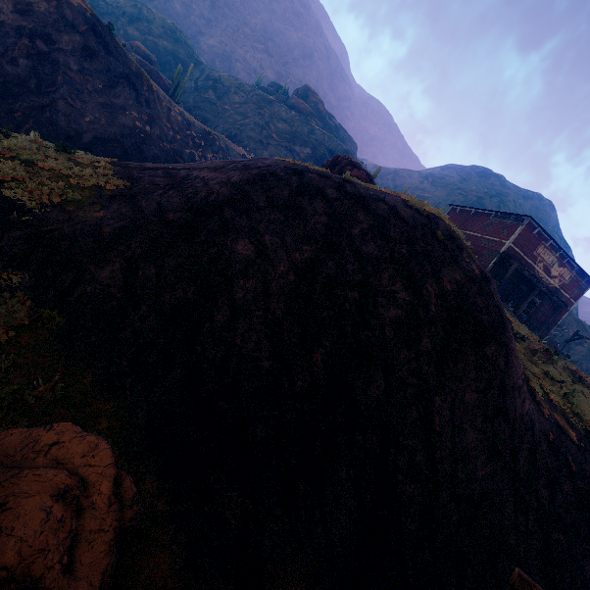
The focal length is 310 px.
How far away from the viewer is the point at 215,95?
4993 cm

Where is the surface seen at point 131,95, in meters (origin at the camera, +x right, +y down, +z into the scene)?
(-13.17, -16.16, 25.01)

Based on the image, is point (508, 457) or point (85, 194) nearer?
point (508, 457)

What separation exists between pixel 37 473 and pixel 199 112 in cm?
5518

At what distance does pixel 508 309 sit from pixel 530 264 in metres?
5.52

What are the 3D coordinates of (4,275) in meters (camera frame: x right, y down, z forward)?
(-7.00, -0.47, 7.47)

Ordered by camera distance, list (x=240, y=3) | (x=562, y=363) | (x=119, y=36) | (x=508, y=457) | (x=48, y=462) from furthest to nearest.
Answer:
(x=240, y=3) → (x=119, y=36) → (x=562, y=363) → (x=508, y=457) → (x=48, y=462)

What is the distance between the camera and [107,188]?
10802 mm

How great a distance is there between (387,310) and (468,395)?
298 cm

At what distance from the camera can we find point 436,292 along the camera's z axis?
361 inches

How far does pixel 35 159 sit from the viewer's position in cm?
1028

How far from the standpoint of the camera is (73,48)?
20.9m

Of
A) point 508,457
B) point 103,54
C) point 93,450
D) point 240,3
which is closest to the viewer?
point 93,450

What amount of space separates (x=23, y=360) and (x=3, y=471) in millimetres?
3958

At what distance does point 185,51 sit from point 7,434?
72.6 meters

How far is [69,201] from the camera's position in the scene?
932cm

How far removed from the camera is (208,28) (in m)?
71.0

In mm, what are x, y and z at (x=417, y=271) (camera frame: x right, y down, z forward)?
(3699, -710, 9460)

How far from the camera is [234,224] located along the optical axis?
10.4m

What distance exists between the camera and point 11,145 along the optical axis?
972 centimetres

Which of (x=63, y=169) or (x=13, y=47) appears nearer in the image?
(x=63, y=169)

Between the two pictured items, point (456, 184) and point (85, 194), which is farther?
point (456, 184)

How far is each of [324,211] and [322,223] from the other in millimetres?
707
